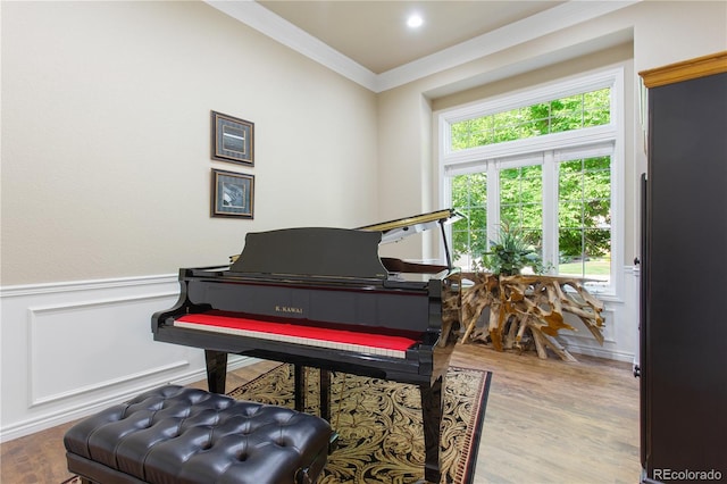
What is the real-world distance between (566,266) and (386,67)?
10.3 feet

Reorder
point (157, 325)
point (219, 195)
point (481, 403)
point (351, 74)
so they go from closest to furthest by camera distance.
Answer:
point (157, 325) → point (481, 403) → point (219, 195) → point (351, 74)

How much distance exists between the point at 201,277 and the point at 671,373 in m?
2.21

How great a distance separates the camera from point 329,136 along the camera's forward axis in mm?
3912

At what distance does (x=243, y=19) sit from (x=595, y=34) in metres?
3.19

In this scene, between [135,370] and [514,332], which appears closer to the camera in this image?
[135,370]

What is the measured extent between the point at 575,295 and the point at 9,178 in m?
4.45

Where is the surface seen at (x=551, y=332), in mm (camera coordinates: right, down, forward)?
(1760, 846, 3186)

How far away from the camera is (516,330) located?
350 centimetres

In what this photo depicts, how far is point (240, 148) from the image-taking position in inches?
118

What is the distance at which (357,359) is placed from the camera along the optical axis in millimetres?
1418

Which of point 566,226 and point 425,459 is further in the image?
point 566,226

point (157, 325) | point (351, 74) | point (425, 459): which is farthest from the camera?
point (351, 74)

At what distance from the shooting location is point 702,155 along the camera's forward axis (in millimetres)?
1206

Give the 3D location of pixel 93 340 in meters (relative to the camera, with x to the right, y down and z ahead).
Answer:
(-1.76, 0.64, 2.22)

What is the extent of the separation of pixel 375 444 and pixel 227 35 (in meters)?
3.32

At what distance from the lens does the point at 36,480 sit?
63.0 inches

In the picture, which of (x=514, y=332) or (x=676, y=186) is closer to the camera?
(x=676, y=186)

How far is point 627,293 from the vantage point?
3.15m

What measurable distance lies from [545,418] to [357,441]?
1193 millimetres

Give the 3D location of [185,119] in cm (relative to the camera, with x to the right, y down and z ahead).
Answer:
(-139, -96, 267)

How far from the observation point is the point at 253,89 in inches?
124

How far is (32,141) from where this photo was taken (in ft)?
6.50
